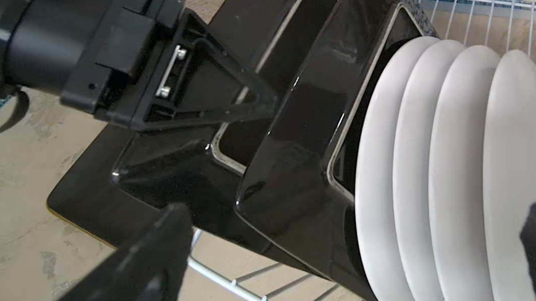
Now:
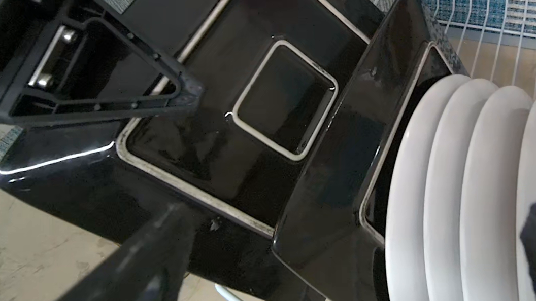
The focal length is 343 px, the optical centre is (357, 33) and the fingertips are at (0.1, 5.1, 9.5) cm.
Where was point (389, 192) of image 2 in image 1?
[358, 150]
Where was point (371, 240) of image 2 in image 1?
[341, 199]
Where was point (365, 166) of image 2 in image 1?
[334, 125]
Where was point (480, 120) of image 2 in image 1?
[449, 77]
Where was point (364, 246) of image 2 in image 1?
[334, 205]
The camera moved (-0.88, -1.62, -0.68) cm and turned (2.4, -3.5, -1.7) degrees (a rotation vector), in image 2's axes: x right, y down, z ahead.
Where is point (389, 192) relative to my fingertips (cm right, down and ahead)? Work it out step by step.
Match in image 1: (358, 150)
Lens distortion: small, but non-square pixels can throw off triangulation
Depth ≈ 22.6 cm
Right of the camera ≈ 2.1 cm
Down from the camera ≈ 9.8 cm
Offset = (right, down, depth) - fingertips = (2.1, 9.8, 22.6) - (0.1, 5.1, 9.5) = (2.0, 4.7, 13.1) cm
Between the fingers? no
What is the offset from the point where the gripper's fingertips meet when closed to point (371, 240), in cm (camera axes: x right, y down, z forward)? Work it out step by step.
Match in image 1: (341, 199)
Lens distortion: small, but non-square pixels can throw off triangulation
Depth ≈ 21.2 cm
Right of the camera ≈ 0.9 cm
Down from the camera ≈ 12.0 cm
Offset = (right, down, depth) - fingertips = (0.9, 12.0, 21.2) - (0.1, 5.1, 9.5) = (0.8, 6.9, 11.7) cm
Between the fingers? no
